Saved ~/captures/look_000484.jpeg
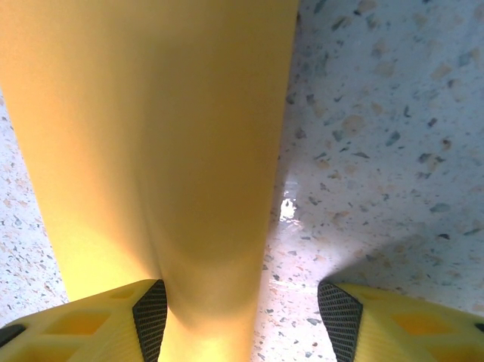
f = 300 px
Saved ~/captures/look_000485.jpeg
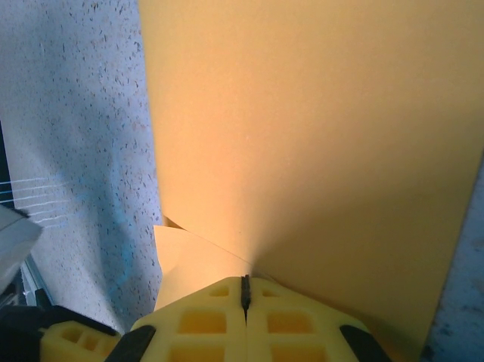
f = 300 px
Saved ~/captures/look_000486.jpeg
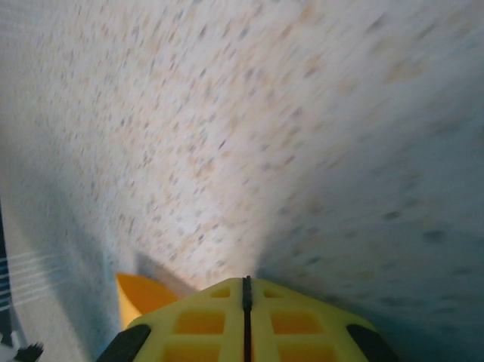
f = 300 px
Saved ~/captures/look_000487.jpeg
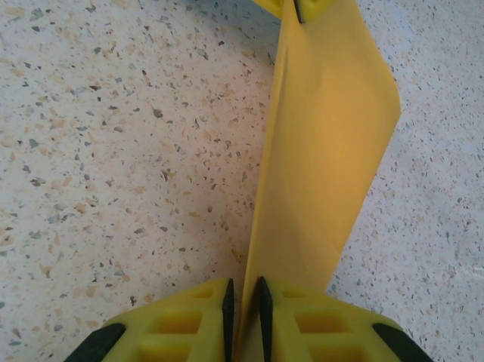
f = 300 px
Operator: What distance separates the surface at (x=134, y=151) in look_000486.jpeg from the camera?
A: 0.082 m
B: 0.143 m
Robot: B: 0.143 m
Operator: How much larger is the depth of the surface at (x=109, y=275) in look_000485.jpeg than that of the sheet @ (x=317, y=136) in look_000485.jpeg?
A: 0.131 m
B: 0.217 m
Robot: A: 0.131 m
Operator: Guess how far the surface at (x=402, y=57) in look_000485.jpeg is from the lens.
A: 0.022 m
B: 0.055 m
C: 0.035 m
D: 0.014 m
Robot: B: 0.055 m
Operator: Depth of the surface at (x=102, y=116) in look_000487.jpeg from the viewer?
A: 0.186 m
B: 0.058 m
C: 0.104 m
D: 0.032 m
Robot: C: 0.104 m
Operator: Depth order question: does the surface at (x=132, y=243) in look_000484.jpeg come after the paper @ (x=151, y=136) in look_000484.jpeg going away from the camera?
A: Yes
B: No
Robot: A: Yes
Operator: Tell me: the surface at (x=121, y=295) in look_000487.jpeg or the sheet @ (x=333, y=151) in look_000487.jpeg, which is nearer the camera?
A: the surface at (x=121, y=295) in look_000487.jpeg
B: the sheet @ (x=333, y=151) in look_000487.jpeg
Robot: A: the surface at (x=121, y=295) in look_000487.jpeg
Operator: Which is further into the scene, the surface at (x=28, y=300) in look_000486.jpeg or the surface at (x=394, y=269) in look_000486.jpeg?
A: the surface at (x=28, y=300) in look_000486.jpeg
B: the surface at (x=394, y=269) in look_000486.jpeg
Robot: A: the surface at (x=28, y=300) in look_000486.jpeg
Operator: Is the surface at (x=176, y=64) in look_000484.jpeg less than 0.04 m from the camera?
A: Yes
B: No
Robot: B: No
